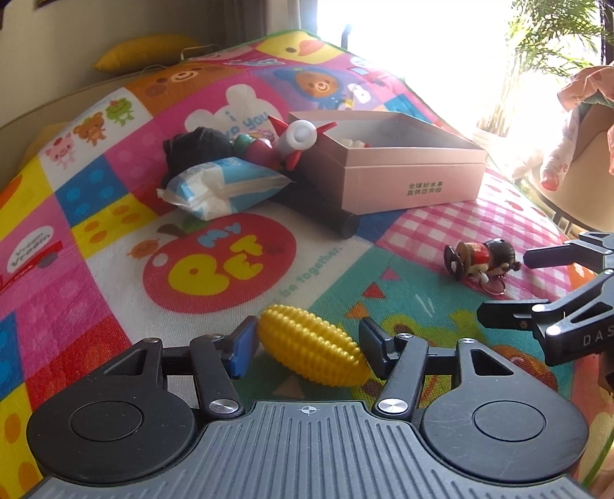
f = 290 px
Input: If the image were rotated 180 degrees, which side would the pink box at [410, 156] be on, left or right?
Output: left
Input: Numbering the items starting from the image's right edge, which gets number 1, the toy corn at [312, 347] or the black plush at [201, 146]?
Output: the toy corn
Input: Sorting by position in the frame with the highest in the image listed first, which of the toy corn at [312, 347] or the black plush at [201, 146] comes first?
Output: the black plush
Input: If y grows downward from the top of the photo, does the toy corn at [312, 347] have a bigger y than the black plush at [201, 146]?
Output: yes
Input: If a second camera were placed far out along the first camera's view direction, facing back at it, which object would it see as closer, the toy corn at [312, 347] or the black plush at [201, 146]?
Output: the black plush
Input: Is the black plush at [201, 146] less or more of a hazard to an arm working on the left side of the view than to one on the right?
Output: more
